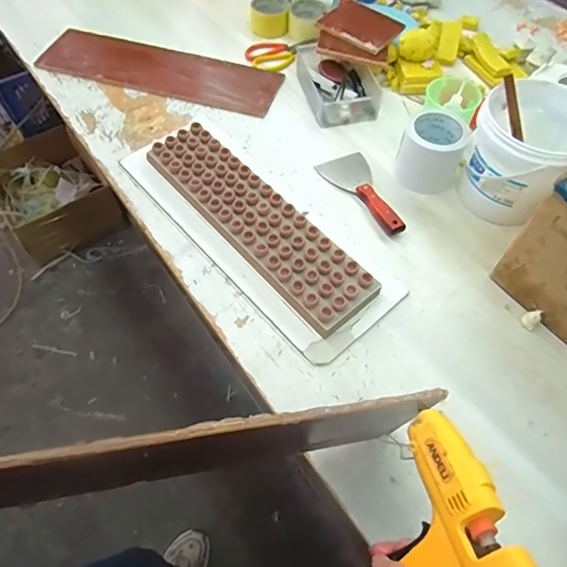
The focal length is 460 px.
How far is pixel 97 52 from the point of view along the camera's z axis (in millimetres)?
1056

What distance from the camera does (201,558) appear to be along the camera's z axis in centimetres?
120.3

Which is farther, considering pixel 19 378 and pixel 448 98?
pixel 19 378

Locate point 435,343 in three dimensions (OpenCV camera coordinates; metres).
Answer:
(0.227, 0.090, 0.690)

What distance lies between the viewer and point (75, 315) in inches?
63.43

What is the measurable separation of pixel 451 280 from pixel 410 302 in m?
0.084

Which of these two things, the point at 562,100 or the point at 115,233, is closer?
the point at 562,100

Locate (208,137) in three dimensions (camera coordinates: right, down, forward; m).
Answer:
(-0.138, -0.267, 0.849)

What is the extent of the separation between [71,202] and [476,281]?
1404 millimetres

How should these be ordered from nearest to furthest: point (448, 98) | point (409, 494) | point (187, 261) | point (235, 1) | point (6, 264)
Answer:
1. point (409, 494)
2. point (187, 261)
3. point (448, 98)
4. point (235, 1)
5. point (6, 264)

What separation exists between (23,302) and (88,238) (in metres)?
0.315

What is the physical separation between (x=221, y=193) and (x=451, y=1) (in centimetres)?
90.2

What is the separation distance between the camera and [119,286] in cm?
166.2

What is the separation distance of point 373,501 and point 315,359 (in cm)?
19.8

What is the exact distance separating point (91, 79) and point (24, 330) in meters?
0.945

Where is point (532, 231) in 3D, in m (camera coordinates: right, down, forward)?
(0.341, -0.071, 0.634)

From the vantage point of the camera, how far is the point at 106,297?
64.67 inches

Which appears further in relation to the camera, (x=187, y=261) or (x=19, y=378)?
(x=19, y=378)

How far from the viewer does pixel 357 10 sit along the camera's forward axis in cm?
105.1

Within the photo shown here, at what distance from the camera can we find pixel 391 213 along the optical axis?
0.795 metres

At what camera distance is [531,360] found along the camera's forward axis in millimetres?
681

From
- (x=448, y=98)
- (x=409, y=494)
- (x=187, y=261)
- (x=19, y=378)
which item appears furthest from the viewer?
(x=19, y=378)

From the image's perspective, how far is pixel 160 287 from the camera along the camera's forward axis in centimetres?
163.4
